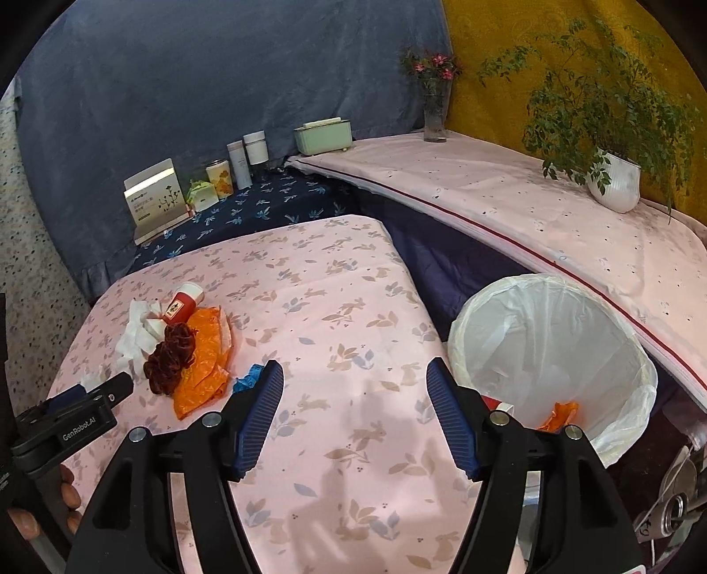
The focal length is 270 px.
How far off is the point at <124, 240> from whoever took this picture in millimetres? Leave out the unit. 721
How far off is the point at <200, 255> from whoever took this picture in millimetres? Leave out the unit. 469
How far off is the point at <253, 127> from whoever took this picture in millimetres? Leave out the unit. 831
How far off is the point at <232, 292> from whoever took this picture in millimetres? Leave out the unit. 371
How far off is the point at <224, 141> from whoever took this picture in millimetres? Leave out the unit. 809
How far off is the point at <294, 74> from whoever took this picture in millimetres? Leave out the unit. 758
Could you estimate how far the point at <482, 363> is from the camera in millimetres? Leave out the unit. 364
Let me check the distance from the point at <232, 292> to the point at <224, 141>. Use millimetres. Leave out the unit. 778
